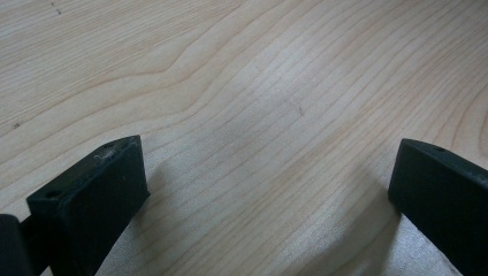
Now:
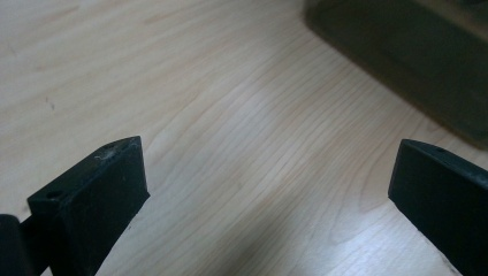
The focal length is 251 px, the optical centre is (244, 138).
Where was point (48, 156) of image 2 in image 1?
[48, 67]
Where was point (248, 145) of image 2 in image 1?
[309, 63]
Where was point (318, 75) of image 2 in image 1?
out of view
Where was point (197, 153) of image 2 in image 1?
[240, 70]
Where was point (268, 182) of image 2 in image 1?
[341, 109]
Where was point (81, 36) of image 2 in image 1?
out of view
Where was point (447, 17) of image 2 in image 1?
out of view
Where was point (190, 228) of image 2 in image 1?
[231, 162]
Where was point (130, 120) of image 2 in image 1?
[152, 29]
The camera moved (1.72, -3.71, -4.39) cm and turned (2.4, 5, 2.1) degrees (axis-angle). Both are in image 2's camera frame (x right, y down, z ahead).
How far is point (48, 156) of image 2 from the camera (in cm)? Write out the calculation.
In image 1: (48, 67)
Lens distortion: small
With the camera's turn undone = (48, 67) rotated by (-2.4, -5, -2.1) degrees = (10, 81)
Shift in y = 81 - 156 = -75 px
Pixels from centre = 81 - 138 = -57 px
Depth = (focal length * move down - pixels from centre * move ahead) / shift = (251 * (-3.71) - (-57) * (-4.39)) / (-75) = (-931.21 - 250.23) / (-75) = -1181.44 / (-75) = 15.8 cm
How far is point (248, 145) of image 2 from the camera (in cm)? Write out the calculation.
In image 1: (309, 63)
Lens distortion: small
With the camera's turn undone = (309, 63) rotated by (-2.4, -5, -2.1) degrees = (283, 74)
Shift in y = 74 - 145 = -71 px
Pixels from centre = 74 - 138 = -64 px
Depth = (focal length * move down - pixels from centre * move ahead) / shift = (251 * (-3.71) - (-64) * (-4.39)) / (-71) = (-931.21 - 280.96) / (-71) = -1212.17 / (-71) = 17.1 cm
